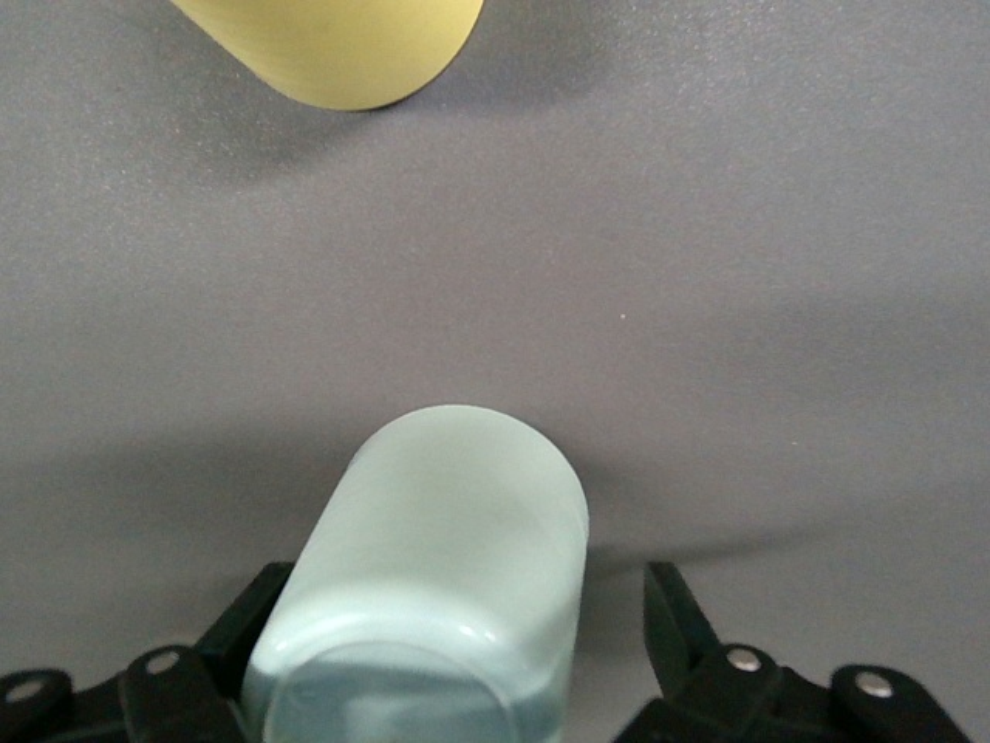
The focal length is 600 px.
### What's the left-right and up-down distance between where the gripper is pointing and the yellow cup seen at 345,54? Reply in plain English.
Jog 22 millimetres left and 132 millimetres up.

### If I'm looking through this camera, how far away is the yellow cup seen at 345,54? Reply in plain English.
It's 128 millimetres away.

